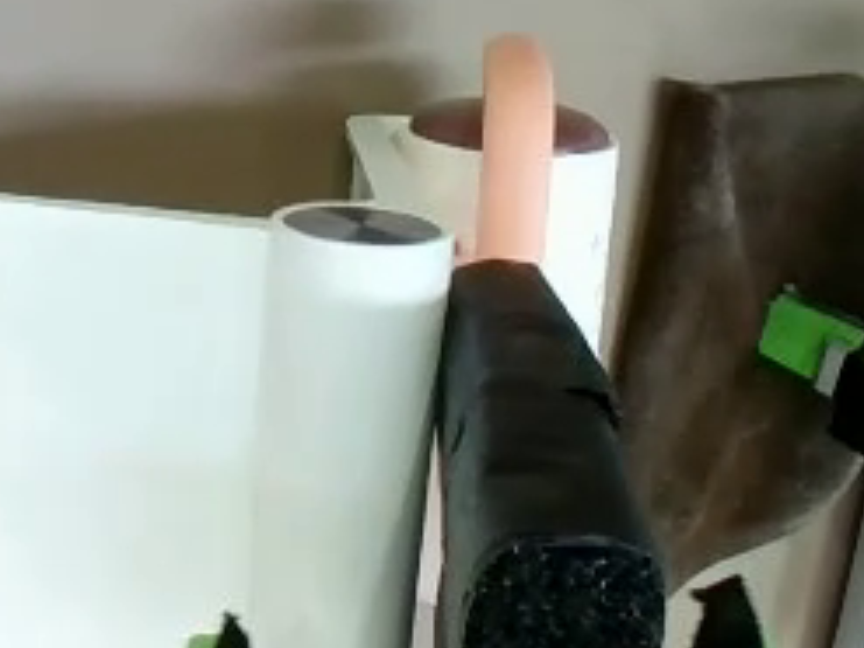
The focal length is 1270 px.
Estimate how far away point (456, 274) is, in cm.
19.1
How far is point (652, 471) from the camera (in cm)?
37.5
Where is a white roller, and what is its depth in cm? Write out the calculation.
Pixel: (358, 271)
Edges: (254, 529), (418, 544)
Size in the image = sqrt((418 - 254)^2 + (544 - 529)^2) = 165 px
Actual size: about 2.4 cm
Depth = focal length * actual size / size in the image = 1270 * 2.4 / 165 = 18.5 cm
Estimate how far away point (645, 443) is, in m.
0.369
